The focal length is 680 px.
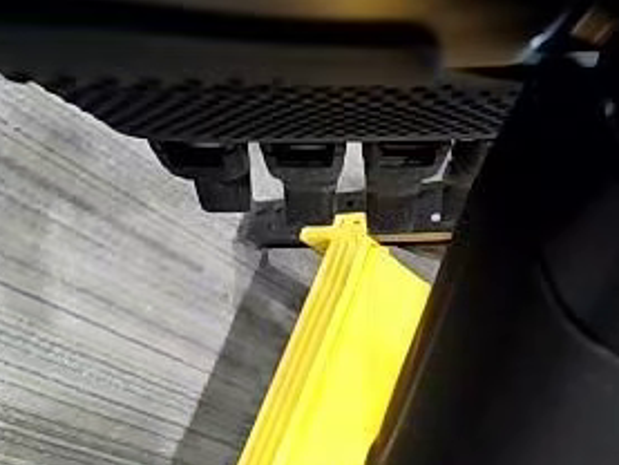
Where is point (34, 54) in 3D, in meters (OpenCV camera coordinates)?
(-0.026, -0.017, 0.068)

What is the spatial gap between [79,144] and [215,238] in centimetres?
16.3

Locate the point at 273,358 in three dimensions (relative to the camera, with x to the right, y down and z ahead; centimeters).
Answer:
(-4.1, 14.7, 77.0)

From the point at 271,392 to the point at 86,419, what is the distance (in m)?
0.198

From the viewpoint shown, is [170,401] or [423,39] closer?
[423,39]

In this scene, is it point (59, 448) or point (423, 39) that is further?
point (59, 448)

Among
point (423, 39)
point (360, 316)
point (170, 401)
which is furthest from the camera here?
point (170, 401)

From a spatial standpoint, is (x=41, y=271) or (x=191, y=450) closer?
(x=41, y=271)

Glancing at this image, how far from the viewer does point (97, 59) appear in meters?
0.068

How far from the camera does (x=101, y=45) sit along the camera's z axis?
0.065 meters

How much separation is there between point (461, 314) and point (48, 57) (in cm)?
4.8

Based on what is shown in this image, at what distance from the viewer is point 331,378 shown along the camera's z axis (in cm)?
54.8

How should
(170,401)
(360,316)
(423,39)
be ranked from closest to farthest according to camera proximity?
(423,39)
(360,316)
(170,401)

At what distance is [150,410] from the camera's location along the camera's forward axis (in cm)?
68.5

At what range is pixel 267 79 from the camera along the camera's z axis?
70 mm

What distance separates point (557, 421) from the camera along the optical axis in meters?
0.063

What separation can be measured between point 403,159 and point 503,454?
7.4 centimetres

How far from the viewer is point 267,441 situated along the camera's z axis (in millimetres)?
545

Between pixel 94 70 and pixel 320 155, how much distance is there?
0.108 metres

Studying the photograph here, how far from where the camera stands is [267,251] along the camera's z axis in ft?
2.494

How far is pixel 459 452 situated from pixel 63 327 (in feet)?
2.021

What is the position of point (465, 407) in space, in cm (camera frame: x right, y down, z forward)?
(1.7, 1.9, 6.9)

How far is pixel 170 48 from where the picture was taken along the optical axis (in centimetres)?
6.4
